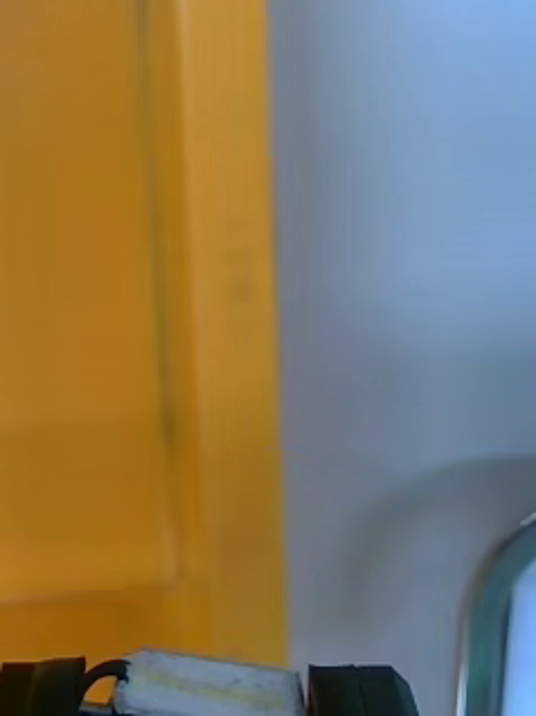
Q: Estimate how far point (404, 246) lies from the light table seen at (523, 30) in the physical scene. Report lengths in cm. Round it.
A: roughly 6 centimeters
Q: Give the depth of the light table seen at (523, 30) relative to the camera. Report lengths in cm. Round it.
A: roughly 22 centimeters
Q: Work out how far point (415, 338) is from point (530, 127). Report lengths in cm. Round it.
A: roughly 6 centimeters
